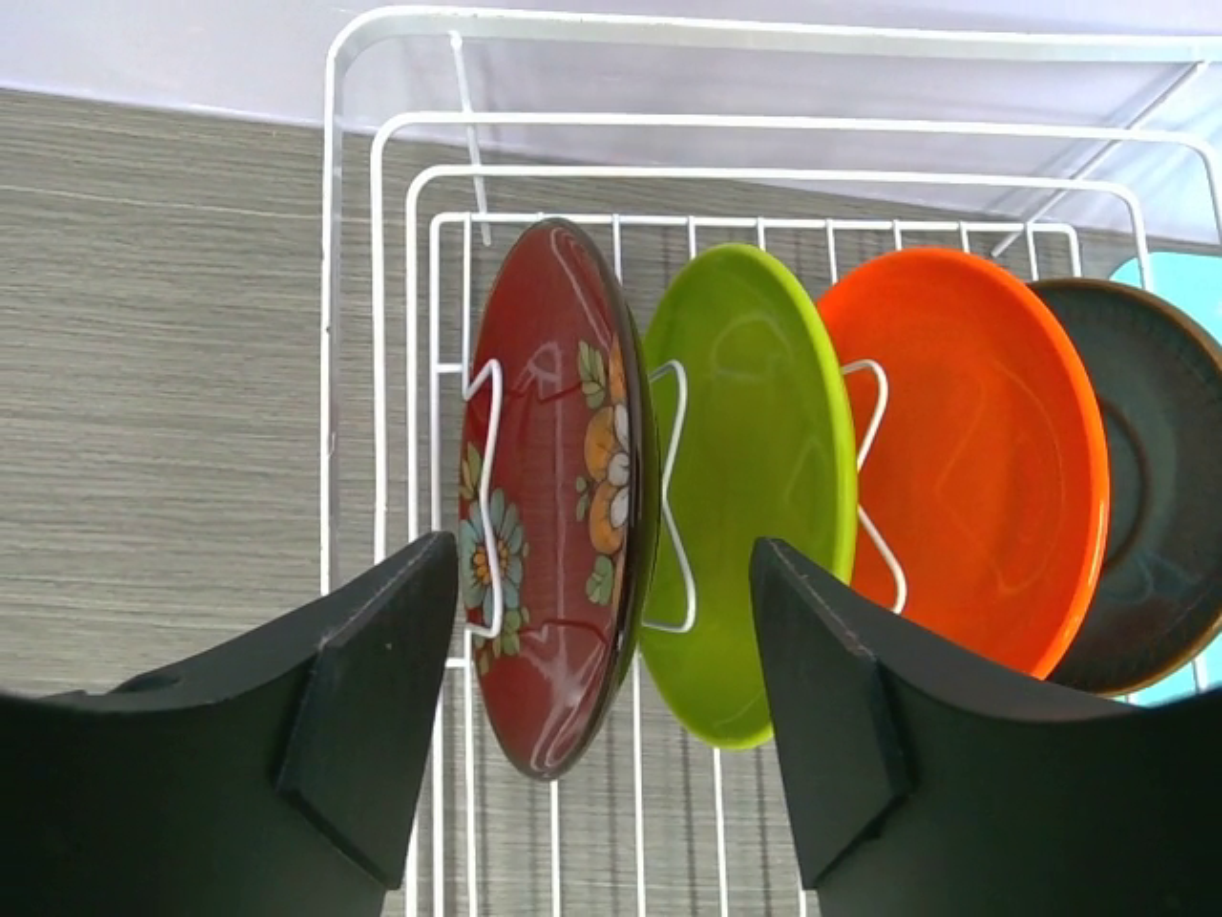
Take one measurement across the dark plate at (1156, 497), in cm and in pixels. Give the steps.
Physical span ≈ 11.9 cm
Edges: (1125, 285), (1145, 686)
Span in pixels = √((1145 - 1125)² + (686 - 285)²) = 401 px
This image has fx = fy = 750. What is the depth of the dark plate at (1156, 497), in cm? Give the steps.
Depth = focal length × physical span / span in pixels = 750 × 11.9 / 401 = 22.3 cm
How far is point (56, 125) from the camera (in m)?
0.30
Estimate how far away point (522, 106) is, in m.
0.29
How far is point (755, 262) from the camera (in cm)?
20.1
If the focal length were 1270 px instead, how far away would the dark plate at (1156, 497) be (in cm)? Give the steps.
Depth = focal length × physical span / span in pixels = 1270 × 11.9 / 401 = 37.7 cm
